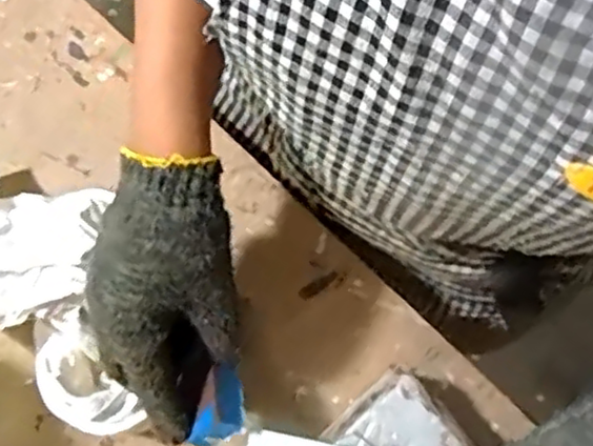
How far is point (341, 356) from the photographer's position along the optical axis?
519mm

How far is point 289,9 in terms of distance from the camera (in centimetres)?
26.4

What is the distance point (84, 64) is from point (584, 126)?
0.428m

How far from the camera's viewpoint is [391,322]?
524 millimetres

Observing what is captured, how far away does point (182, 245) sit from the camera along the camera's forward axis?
14.78 inches

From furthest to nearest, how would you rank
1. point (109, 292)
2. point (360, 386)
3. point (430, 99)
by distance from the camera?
point (360, 386) → point (109, 292) → point (430, 99)

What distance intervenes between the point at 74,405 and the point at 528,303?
30.4 centimetres

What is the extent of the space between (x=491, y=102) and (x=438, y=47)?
0.028 m

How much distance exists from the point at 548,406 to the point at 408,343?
2.886 feet

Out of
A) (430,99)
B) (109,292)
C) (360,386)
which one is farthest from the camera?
(360,386)

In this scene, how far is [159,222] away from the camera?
0.373 m

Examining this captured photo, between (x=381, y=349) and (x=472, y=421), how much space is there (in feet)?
0.270

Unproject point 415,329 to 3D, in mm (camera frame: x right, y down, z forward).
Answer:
(88, 76, 524)

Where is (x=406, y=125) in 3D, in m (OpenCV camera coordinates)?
(0.045, -0.040, 0.279)

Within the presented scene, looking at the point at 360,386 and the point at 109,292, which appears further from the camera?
the point at 360,386

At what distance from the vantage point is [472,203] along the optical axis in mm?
317

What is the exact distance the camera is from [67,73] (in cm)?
55.4

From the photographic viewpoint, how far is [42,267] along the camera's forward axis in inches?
17.73

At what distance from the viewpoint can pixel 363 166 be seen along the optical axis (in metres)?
0.333

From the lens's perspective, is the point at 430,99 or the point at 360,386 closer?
the point at 430,99

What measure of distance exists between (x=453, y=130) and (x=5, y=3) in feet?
1.461

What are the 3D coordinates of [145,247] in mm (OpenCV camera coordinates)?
(-78, 12, 376)
